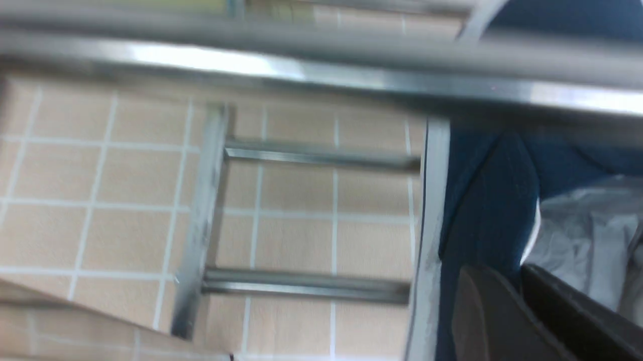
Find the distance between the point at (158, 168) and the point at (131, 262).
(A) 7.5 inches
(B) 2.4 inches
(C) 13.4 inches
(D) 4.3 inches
(B) 2.4 inches

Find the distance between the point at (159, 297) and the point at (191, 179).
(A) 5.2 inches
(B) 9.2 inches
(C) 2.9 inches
(C) 2.9 inches

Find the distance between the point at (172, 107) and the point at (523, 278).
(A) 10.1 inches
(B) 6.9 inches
(A) 10.1 inches

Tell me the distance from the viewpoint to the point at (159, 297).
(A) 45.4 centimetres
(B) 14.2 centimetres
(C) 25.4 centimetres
(C) 25.4 centimetres

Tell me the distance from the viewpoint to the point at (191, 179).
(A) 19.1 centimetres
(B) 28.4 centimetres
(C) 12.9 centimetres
(B) 28.4 centimetres

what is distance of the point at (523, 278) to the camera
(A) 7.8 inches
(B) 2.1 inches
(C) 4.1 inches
(C) 4.1 inches

